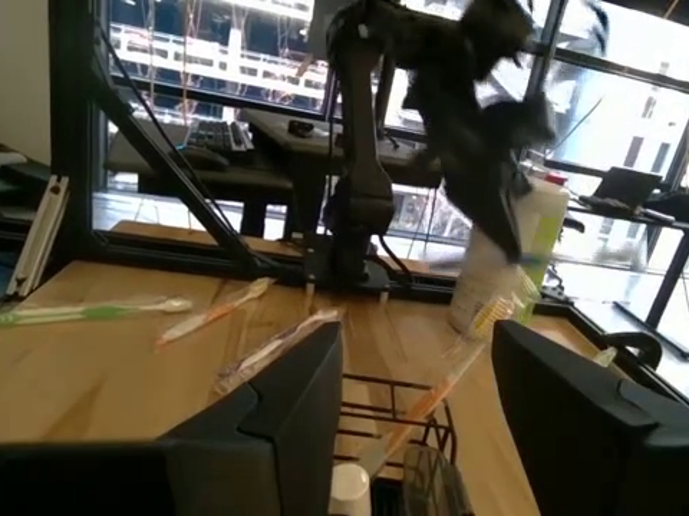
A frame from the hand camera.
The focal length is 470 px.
Q: Is the distance from the camera to the surface at (x=635, y=75) smaller than the distance from the camera to the surface at (x=220, y=231)?
A) Yes
B) No
A: B
Q: Is the distance from the camera to the surface at (x=211, y=75) smaller than the distance from the camera to the surface at (x=448, y=60)?
A) Yes
B) No
A: B
Q: Is the distance from the camera to the surface at (x=15, y=95) smaller than the distance from the camera to the surface at (x=481, y=384)?
A) No
B) Yes
A: A
Q: Distance from the surface at (x=220, y=231) to the surface at (x=273, y=287)?
A) 176 mm
B) 103 mm
A: B
